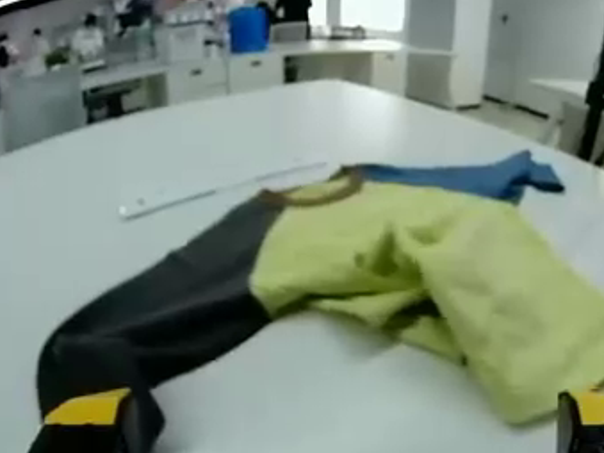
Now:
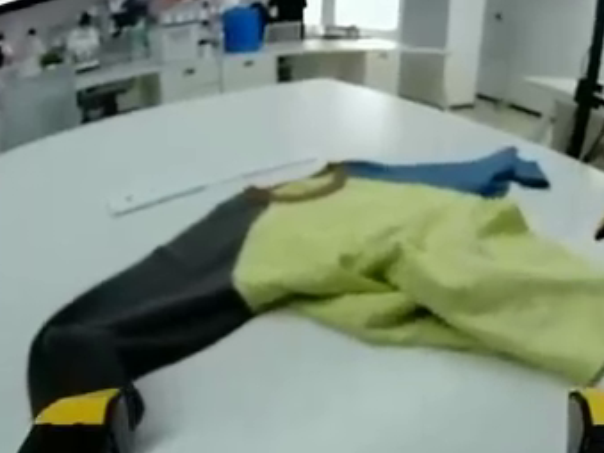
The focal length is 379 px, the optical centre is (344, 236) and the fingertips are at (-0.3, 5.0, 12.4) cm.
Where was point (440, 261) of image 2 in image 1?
[457, 265]
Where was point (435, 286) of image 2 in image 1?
[452, 291]
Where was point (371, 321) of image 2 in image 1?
[387, 328]
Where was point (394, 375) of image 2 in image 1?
[407, 383]
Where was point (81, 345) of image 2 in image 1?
[93, 353]
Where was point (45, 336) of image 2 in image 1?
[55, 344]
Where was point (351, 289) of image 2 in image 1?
[369, 292]
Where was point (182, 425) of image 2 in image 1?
[198, 435]
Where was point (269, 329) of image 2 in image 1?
[286, 334]
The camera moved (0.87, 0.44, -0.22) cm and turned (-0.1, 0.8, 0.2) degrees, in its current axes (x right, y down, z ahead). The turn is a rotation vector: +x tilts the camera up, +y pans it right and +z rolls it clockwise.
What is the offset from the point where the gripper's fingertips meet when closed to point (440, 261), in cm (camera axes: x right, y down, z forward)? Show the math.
In image 1: (457, 265)
Lens distortion: too large to triangulate
Depth: about 28.0 cm
Right of the camera: about 7.3 cm
Down from the camera: about 1.9 cm
Offset = (right, down, depth) - fingertips = (7.3, 1.9, 28.0) - (-0.3, 5.0, 12.4) = (7.6, -3.1, 15.6) cm
Would closing now pinch that exact spot? no
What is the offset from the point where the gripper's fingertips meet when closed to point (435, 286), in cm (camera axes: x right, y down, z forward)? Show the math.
In image 1: (452, 291)
Lens distortion: too large to triangulate
Depth: about 26.0 cm
Right of the camera: about 6.4 cm
Down from the camera: about 3.5 cm
Offset = (right, down, depth) - fingertips = (6.4, 3.5, 26.0) - (-0.3, 5.0, 12.4) = (6.7, -1.5, 13.6) cm
Would closing now pinch that exact spot? no
